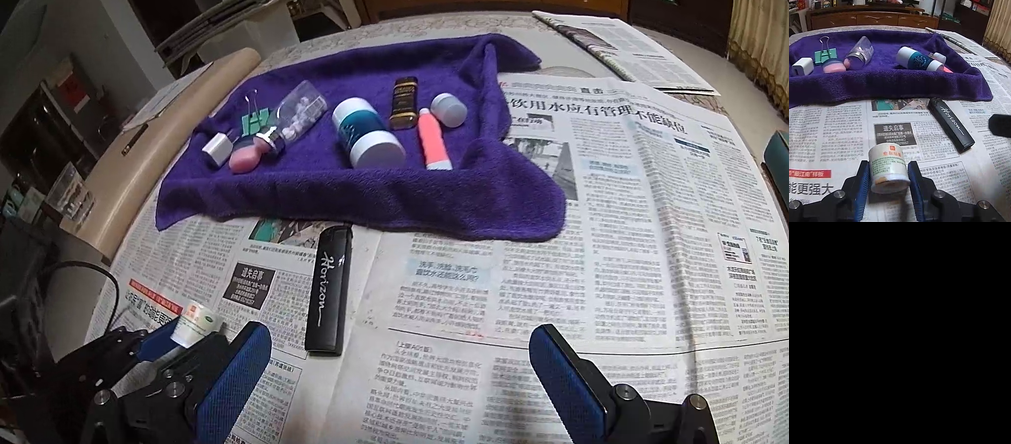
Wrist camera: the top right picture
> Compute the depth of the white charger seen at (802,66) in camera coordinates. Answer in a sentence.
The camera is 194 millimetres from the white charger seen at (802,66).
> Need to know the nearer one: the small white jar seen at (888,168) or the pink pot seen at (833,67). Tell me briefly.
Looks like the small white jar.
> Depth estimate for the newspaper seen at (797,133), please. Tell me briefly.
Close to 150 millimetres.
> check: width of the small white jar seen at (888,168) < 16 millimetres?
No.
